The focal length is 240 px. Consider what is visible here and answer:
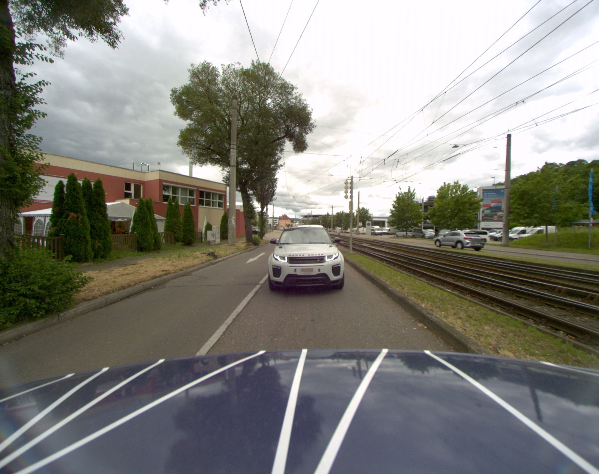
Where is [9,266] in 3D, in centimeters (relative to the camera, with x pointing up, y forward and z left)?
(-47, 398, 466)

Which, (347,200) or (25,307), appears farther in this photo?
(347,200)

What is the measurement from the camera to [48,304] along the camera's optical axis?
405 centimetres

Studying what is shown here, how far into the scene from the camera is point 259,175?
19.9m

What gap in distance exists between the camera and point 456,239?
19203 mm

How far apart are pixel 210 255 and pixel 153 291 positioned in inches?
197

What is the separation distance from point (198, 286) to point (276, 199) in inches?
840

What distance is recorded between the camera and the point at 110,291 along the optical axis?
19.7 ft

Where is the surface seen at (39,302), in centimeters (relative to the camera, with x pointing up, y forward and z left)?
(-105, 402, 421)

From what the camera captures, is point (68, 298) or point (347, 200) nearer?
point (68, 298)

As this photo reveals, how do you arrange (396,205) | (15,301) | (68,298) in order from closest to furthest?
(15,301) → (68,298) → (396,205)

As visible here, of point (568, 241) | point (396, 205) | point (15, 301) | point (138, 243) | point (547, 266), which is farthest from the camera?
point (396, 205)

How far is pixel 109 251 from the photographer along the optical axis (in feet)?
35.6

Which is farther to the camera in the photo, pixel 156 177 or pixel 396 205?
pixel 396 205

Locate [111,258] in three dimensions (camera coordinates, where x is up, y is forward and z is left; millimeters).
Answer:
(-951, 10893, 8342)

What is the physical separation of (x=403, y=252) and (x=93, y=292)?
16.4 metres

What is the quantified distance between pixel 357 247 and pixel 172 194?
19.5m

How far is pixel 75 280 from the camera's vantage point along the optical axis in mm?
4737

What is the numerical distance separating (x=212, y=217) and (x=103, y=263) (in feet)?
61.7

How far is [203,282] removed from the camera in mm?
7999

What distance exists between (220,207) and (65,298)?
27.5 m

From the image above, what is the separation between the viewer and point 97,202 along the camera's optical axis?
10.5 meters

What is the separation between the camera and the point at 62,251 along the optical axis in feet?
30.2
